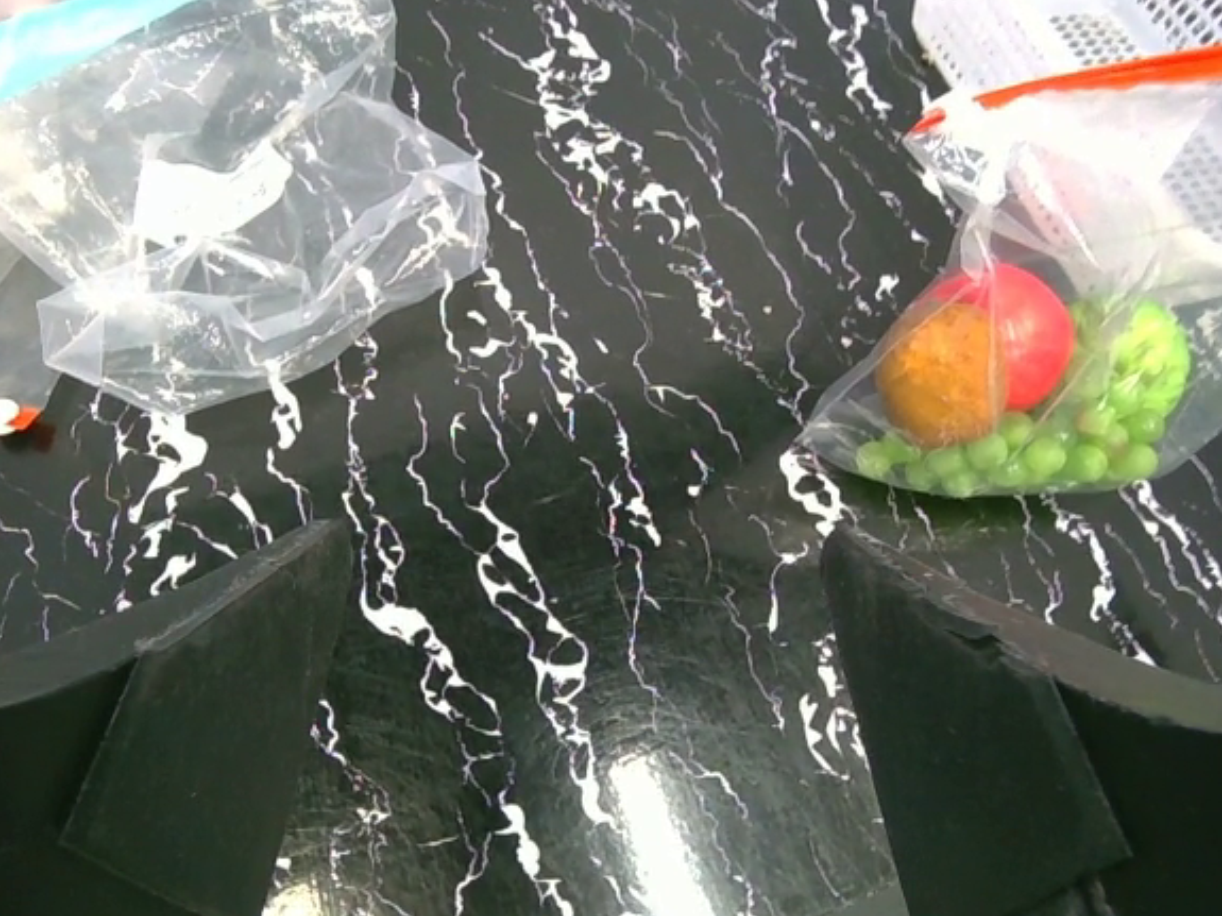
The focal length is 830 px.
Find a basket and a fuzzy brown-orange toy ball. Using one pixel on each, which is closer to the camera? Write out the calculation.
Basket: pixel (1014, 3), depth ≈ 46.6 cm
Fuzzy brown-orange toy ball: pixel (944, 368), depth ≈ 36.5 cm
Depths: 36.5 < 46.6
Answer: fuzzy brown-orange toy ball
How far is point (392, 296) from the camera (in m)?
0.421
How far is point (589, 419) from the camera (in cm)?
43.3
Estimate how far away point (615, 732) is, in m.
0.366
